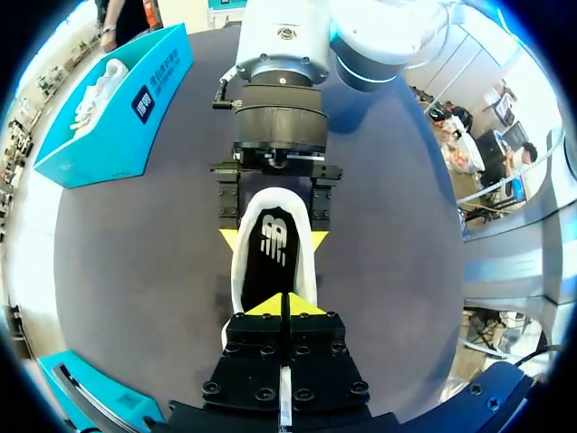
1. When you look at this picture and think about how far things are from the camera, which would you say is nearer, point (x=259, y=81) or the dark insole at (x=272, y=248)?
Point (x=259, y=81).
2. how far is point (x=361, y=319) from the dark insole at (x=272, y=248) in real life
17.1 cm.
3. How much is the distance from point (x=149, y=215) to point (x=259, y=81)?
24.2 cm.
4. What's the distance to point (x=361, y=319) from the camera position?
23.7 cm.
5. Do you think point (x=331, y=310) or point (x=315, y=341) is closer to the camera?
Point (x=315, y=341).
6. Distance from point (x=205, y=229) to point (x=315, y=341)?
22.0 cm.
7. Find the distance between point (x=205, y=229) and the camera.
24.5 cm.
